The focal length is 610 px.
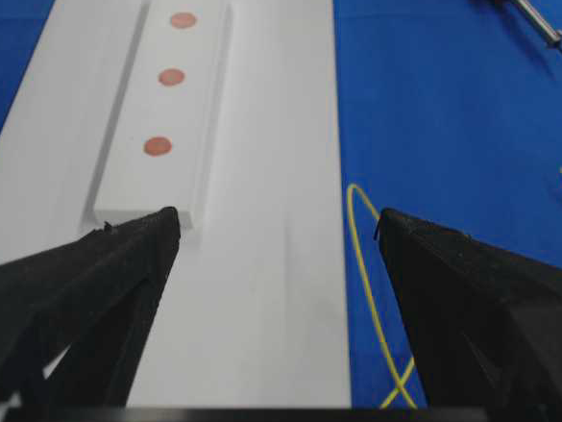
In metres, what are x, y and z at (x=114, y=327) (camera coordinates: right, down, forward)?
(-0.034, 0.024, 0.125)

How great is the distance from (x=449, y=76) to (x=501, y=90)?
1.47 inches

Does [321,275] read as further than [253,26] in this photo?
No

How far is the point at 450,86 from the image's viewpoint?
42.8cm

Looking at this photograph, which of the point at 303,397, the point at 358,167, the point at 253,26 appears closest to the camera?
the point at 303,397

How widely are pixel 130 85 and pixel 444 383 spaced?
0.332 metres

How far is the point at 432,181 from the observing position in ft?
1.276

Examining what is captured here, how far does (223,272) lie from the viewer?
341 mm

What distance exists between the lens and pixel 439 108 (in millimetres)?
420

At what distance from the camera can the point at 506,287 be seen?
92 mm

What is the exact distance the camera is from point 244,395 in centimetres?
29.5

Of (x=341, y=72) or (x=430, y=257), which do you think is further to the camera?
(x=341, y=72)

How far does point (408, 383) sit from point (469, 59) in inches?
9.77

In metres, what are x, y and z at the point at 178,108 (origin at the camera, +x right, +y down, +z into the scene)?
(-0.066, -0.066, 0.392)

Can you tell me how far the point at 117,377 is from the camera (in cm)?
12.2

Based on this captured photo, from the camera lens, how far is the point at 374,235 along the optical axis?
0.363 metres

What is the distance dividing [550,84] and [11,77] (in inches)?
14.71

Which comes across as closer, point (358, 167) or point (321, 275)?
point (321, 275)

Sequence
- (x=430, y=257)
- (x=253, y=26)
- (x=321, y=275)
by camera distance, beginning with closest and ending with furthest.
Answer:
(x=430, y=257) < (x=321, y=275) < (x=253, y=26)

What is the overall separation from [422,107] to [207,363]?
23.2 centimetres

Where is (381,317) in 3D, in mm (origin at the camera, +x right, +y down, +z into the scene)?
(53, 56, 324)

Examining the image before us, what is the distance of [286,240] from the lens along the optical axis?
35.7 cm

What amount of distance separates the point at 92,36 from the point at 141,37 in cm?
4.7
